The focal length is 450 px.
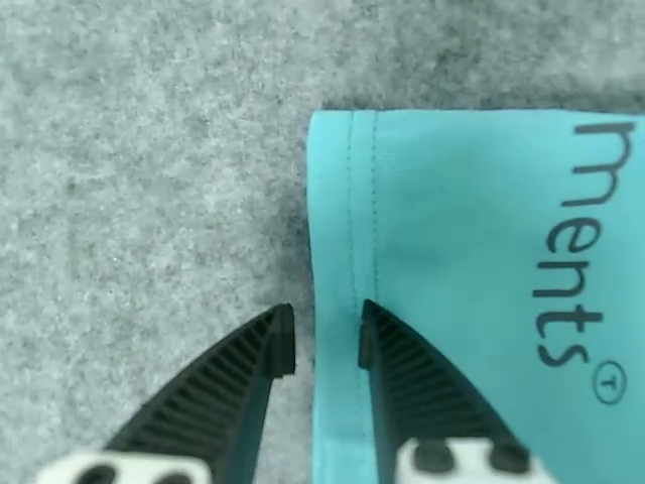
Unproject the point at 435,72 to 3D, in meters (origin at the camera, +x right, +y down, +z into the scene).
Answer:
(0.032, -0.048, 0.128)

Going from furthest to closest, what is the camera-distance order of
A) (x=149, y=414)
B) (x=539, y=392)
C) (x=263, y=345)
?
(x=539, y=392) > (x=263, y=345) > (x=149, y=414)

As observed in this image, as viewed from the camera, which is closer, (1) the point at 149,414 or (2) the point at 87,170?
(1) the point at 149,414

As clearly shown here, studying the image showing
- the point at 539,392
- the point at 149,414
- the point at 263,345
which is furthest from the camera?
the point at 539,392

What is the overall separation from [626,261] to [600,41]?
6.0cm

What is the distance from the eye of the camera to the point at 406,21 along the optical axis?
0.127 meters

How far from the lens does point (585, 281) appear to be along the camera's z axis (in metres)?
0.122

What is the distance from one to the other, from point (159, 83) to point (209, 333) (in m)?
0.074

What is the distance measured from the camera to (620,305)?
0.397 feet

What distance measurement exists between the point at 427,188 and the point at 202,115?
0.222ft

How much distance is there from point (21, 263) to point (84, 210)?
0.025m

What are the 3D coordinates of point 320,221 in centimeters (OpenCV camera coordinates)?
(0.0, -0.6, 12.8)

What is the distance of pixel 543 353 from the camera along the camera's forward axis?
0.410 ft

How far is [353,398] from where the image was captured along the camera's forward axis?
0.131 m

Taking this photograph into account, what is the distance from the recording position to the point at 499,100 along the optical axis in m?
0.128

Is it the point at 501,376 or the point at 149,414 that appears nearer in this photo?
the point at 149,414

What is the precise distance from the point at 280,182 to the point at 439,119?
47 mm

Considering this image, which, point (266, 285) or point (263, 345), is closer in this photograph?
point (263, 345)

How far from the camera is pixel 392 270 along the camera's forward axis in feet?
0.421

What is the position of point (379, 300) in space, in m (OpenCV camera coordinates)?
(0.017, 0.016, 0.129)

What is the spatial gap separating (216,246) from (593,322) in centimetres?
10.6

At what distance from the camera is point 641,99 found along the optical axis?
4.94 inches

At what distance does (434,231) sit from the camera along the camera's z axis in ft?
0.413
